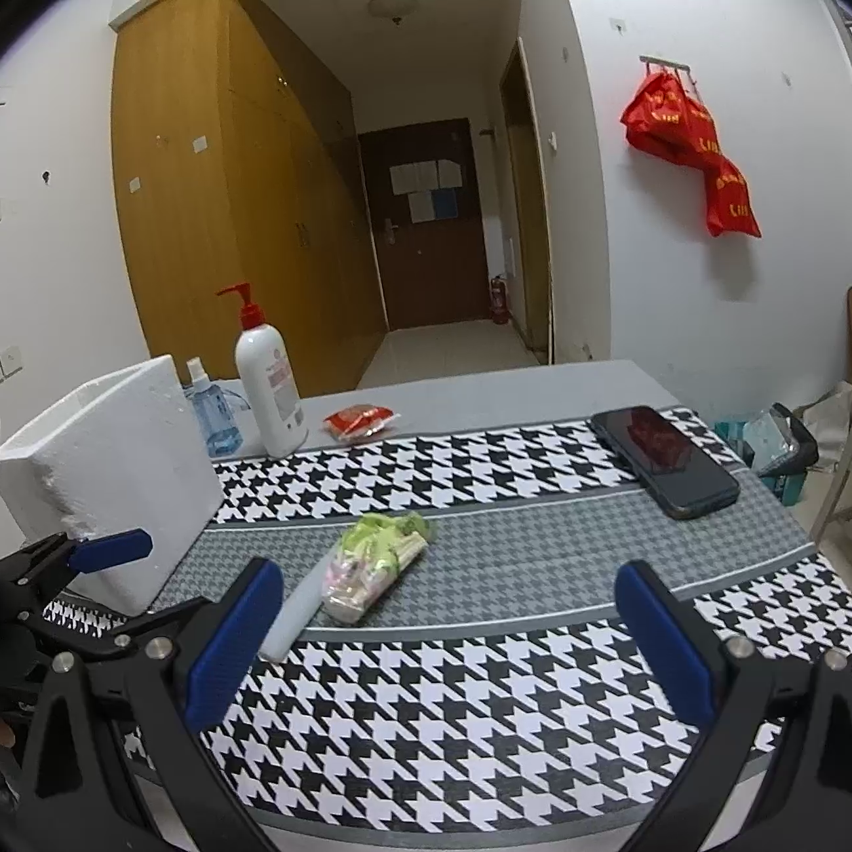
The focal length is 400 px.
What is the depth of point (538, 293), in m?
2.625
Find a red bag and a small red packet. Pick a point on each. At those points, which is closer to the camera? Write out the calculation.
Red bag: pixel (729, 211), depth ≈ 90.5 cm
Small red packet: pixel (350, 424), depth ≈ 42.7 cm
Comparison: 42.7 < 90.5
Closer: small red packet
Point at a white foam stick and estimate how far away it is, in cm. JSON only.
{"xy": [303, 605], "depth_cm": 23.5}
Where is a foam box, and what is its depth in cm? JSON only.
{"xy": [113, 457], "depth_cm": 22.6}
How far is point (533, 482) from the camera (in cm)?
33.5
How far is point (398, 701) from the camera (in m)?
0.183
